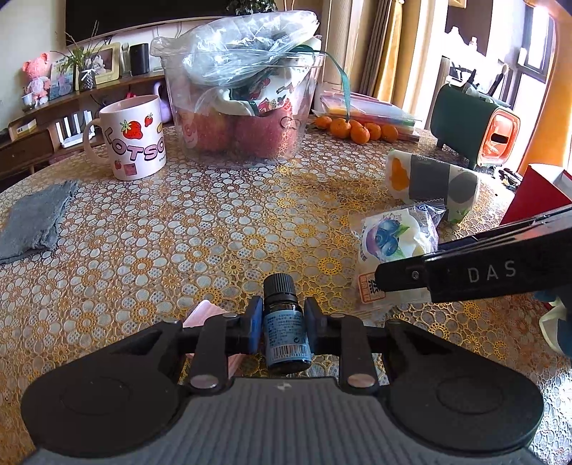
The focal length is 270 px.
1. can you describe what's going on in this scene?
a black gripper is reaching over a table with a patterned, bumpy-looking cover, and a little bottle stands between its fingers. around the table there's a mug, a clear bin with a plastic bag in it, some orange fruit and a few packages. a shelf with small decorations and some curtains are in the background.
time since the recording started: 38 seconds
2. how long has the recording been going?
it's been going for 38 seconds.
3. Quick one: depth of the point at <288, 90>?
30.3 centimeters
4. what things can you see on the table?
there's a small bottle, a mug, a folded cloth, a clear plastic bin, some orange fruit and a few packages.
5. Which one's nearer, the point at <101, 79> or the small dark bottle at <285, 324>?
The small dark bottle at <285, 324>
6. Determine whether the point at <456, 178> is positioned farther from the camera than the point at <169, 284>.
Yes
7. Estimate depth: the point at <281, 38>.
28.4 centimeters
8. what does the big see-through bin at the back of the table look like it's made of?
it looks like it's made of clear plastic.
